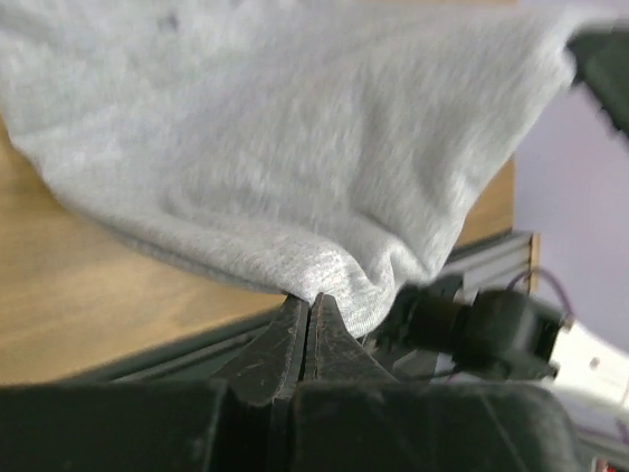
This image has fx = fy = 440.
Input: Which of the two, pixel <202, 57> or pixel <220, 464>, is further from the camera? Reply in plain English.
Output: Pixel <202, 57> sits farther back.
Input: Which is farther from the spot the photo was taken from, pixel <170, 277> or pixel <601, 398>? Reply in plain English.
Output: Pixel <601, 398>.
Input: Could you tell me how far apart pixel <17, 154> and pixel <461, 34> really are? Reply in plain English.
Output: roughly 8.8 inches
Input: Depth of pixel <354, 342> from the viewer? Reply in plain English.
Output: Around 3.8 inches.
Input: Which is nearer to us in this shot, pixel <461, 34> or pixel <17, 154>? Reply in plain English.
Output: Pixel <461, 34> is nearer.
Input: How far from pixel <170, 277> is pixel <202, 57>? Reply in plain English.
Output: ~5.7 inches
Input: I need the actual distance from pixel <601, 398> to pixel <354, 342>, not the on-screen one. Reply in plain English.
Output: Roughly 14.8 inches.
